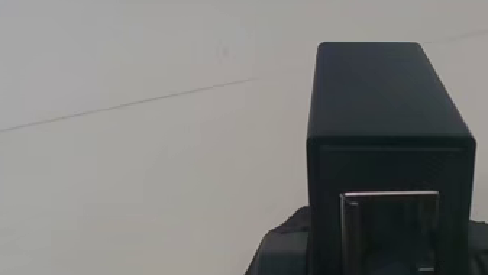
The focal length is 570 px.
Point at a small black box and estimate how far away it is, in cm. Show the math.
Location: (391, 146)
Edge pixels: (312, 258), (467, 258)
Span in the image = 467 - 312 = 155 px
Real span: about 1.9 cm
Depth = focal length * real span / span in the image = 570 * 1.9 / 155 = 7.0 cm
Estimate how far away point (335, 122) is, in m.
0.072
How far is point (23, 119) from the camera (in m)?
0.206
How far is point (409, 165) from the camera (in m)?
0.068
